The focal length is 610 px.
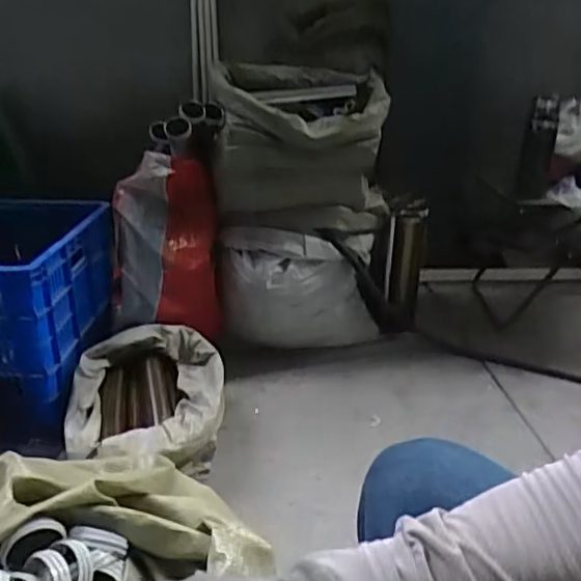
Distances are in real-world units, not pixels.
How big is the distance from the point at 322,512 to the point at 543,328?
836 millimetres

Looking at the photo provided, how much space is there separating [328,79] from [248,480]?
3.326 ft

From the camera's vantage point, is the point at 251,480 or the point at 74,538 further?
the point at 251,480

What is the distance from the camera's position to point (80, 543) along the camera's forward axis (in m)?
0.58

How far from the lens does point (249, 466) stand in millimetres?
1427

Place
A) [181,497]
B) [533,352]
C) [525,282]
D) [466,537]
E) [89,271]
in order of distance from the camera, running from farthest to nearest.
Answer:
[525,282], [533,352], [89,271], [181,497], [466,537]

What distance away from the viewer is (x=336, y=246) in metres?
1.51

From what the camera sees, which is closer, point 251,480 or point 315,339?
point 251,480

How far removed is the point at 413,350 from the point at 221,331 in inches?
19.63

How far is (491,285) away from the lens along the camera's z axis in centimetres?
204.2

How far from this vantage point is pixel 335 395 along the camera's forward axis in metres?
1.48

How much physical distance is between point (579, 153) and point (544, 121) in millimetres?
195

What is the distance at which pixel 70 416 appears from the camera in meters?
1.19

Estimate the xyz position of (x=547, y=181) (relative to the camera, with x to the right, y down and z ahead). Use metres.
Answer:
(0.659, -0.281, 1.565)

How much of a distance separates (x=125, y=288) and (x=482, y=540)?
1300 mm

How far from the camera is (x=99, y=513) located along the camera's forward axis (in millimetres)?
606

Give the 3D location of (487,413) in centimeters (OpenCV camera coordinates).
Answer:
(45.3, 28.3, 140.4)

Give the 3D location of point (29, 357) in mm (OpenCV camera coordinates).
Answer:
(-531, 136, 1240)

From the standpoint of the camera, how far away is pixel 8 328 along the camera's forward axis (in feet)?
3.97

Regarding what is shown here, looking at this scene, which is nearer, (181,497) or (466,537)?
(466,537)

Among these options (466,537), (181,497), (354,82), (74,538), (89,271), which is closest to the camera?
(466,537)

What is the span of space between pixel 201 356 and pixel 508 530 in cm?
108.2

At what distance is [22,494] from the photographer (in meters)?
0.65
